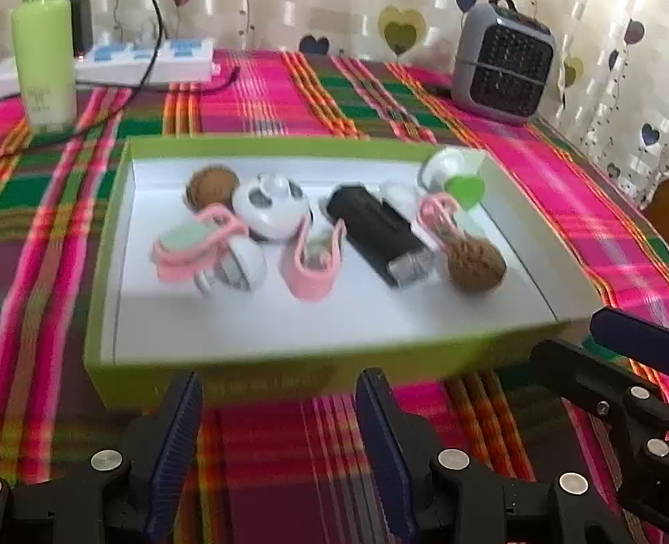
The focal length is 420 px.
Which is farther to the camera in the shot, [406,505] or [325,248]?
[325,248]

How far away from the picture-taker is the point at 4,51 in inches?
14.00

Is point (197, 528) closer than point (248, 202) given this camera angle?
Yes

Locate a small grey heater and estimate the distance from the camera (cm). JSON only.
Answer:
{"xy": [506, 67], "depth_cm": 39.3}

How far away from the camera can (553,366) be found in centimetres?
13.5

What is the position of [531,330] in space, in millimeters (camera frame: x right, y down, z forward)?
(88, 25, 169)

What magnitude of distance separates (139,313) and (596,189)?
449mm

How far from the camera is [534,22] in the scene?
36.8cm

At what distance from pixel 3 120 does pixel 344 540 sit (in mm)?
400

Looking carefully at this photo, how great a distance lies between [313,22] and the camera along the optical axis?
47.6cm

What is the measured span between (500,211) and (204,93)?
27.0cm

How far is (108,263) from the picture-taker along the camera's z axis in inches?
6.04

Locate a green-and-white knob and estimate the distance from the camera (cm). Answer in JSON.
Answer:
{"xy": [462, 182], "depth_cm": 25.0}

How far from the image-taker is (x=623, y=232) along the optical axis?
0.334 metres

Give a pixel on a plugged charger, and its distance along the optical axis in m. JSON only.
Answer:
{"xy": [82, 25], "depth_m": 0.298}

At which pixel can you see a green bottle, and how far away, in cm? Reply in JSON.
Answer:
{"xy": [43, 43], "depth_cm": 21.1}

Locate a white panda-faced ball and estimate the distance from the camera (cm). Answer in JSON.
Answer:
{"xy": [272, 206], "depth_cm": 21.1}

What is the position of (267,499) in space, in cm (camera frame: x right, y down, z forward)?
(-2.1, 8.0, 13.0)

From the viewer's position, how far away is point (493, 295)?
0.746 ft

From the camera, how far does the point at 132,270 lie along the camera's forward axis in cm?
18.4

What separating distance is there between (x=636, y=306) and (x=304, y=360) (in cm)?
26.9

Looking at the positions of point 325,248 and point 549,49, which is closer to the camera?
point 325,248
